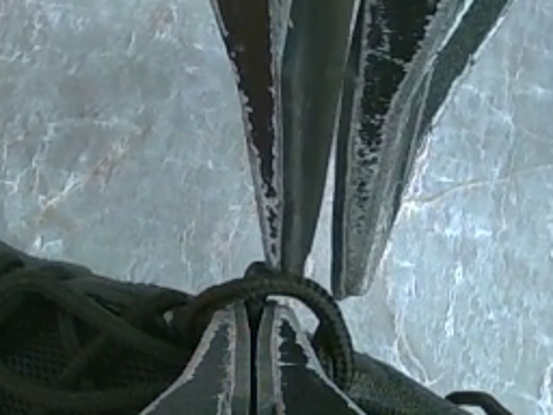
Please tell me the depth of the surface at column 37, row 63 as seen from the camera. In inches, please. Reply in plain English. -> That's 12.4 inches.
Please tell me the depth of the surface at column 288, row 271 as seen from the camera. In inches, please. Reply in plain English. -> That's 5.8 inches.
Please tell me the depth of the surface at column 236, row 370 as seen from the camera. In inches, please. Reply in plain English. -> That's 4.5 inches.
